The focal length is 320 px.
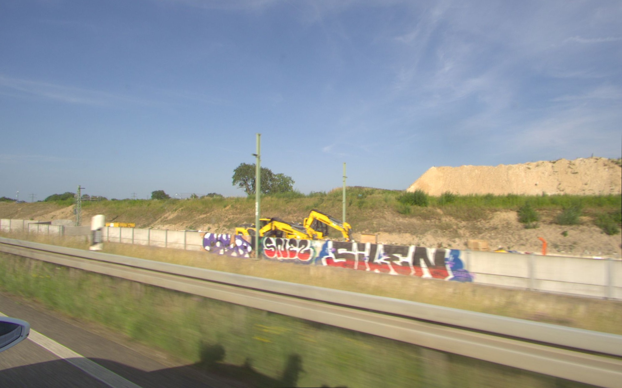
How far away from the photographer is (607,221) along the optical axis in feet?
112

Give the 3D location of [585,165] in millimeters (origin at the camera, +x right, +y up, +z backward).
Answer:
(44494, 5384, -51582)

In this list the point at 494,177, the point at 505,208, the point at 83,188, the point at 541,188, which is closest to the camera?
the point at 505,208

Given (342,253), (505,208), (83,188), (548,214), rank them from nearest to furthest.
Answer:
(342,253) → (548,214) → (505,208) → (83,188)

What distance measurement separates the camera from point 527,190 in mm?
51277

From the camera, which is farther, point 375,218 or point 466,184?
point 466,184

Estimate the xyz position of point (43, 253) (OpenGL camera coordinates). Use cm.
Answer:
(-506, -98, -601)

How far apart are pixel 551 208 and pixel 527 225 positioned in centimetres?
558

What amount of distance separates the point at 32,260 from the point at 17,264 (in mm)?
232

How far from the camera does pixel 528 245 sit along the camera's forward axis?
34.4 m

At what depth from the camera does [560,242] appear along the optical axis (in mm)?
33724

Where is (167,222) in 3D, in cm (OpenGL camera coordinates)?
(-2789, -427, -6186)

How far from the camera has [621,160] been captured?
50.0 metres

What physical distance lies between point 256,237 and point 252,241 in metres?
0.49

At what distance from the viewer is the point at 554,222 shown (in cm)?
3679

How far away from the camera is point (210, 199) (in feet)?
241

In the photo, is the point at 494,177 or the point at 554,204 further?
the point at 494,177

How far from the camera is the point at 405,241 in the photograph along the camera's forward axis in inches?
1528

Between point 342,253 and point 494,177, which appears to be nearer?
point 342,253

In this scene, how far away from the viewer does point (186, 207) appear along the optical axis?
66339mm

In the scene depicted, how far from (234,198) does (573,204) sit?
58615mm

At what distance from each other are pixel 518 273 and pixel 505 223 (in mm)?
29239

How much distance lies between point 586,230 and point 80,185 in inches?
3198
